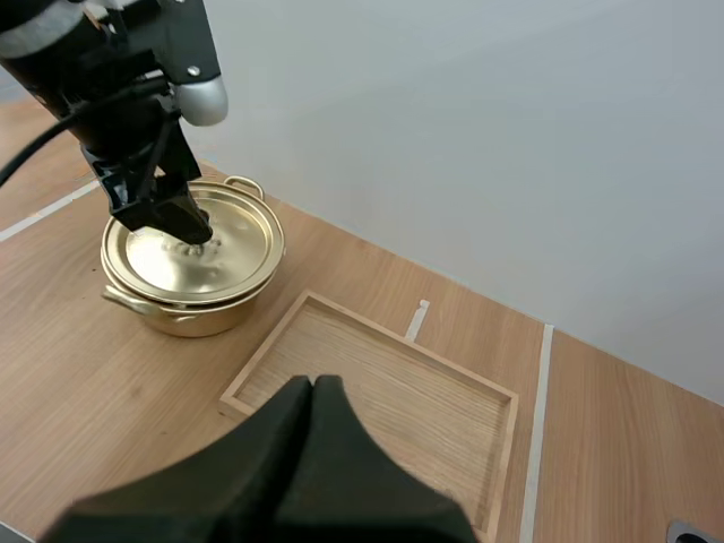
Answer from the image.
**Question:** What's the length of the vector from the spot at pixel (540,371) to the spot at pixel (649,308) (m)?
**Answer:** 0.147 meters.

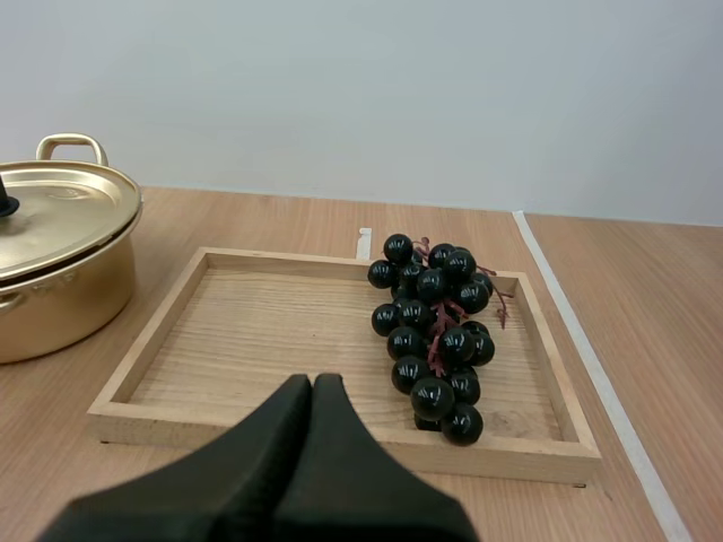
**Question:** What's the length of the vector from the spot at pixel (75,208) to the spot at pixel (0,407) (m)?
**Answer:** 0.129 meters.

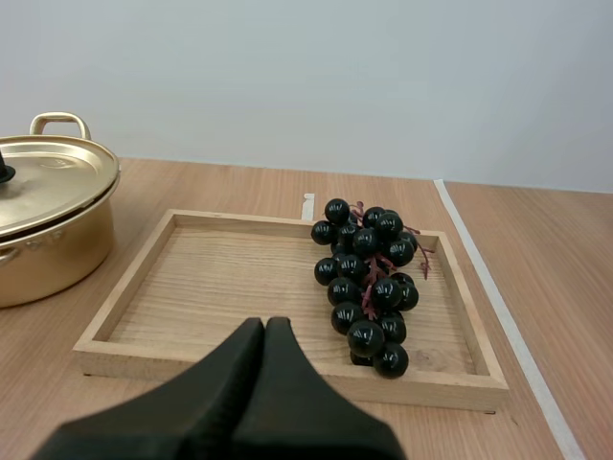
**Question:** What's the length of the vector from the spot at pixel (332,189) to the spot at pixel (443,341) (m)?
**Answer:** 0.235 meters.

